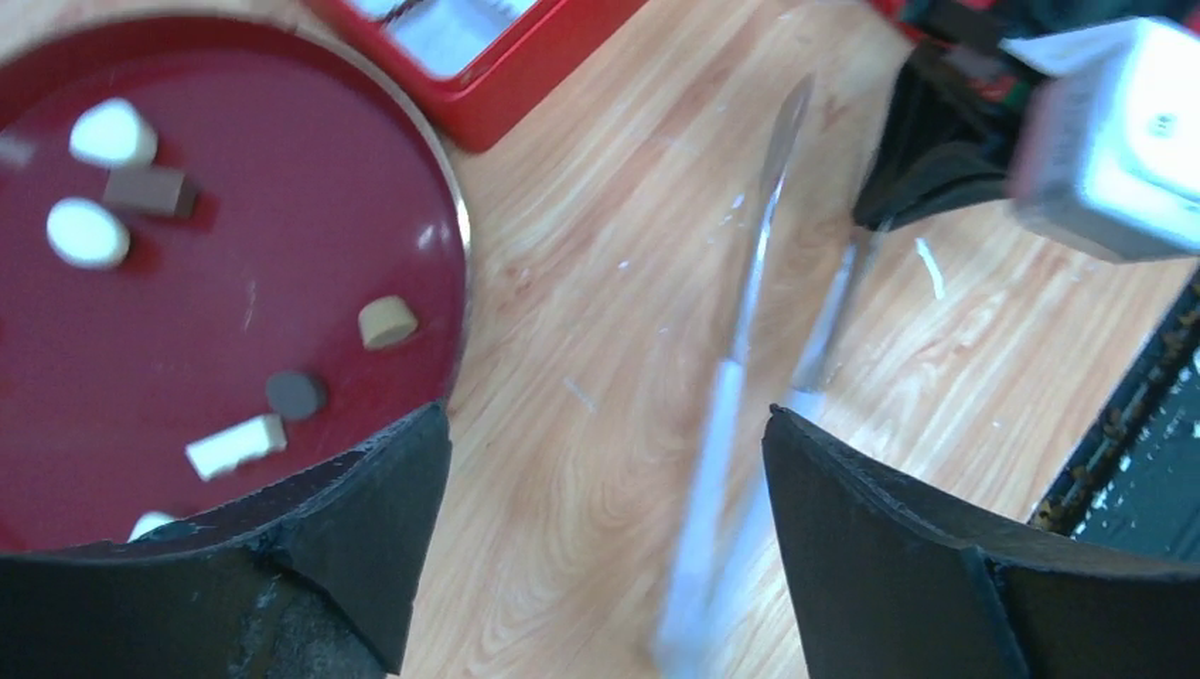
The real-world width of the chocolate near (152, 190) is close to 24 mm.
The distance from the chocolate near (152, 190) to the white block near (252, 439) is 138 mm.
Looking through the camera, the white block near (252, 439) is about 279 mm away.
